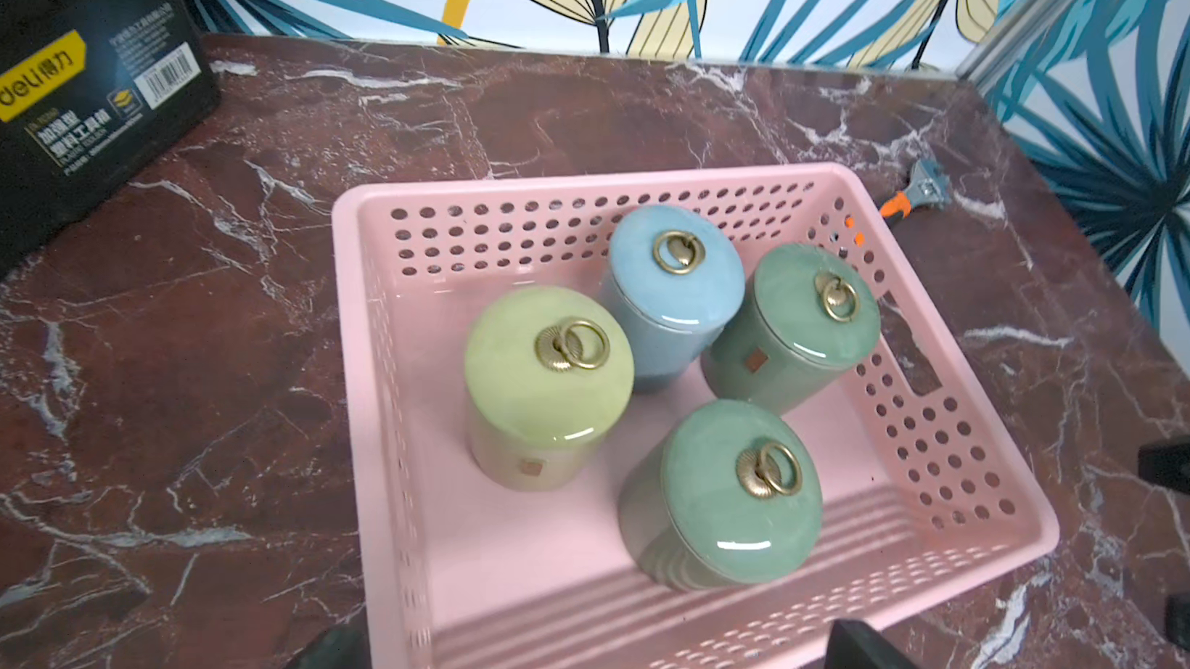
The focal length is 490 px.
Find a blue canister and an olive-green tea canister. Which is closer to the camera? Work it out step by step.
Blue canister: at (676, 279), depth ≈ 25.6 cm
Olive-green tea canister: at (550, 366), depth ≈ 21.6 cm
Comparison: 21.6 < 25.6
Answer: olive-green tea canister
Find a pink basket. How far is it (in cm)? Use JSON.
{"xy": [540, 657], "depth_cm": 25.3}
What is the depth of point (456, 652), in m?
0.24
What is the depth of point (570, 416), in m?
0.21
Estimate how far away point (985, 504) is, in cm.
28.8
